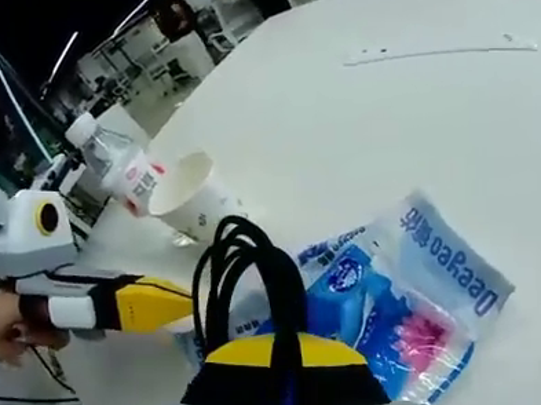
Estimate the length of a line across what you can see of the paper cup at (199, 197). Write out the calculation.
Physical size: about 5.4 cm
Opposite edges: (166, 222), (221, 182)
Apparent size = sqrt((221 - 166)^2 + (222 - 182)^2) = 68 px
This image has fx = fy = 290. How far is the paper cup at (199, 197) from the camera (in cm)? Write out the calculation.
Distance from the camera = focal length * physical size / apparent size = 290 * 5.4 / 68 = 23.0 cm
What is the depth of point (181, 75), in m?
3.984
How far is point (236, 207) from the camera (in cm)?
25.0
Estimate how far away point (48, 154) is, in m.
0.382
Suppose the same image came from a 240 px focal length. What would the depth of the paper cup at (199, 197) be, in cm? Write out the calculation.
Distance from the camera = focal length * physical size / apparent size = 240 * 5.4 / 68 = 19.1 cm
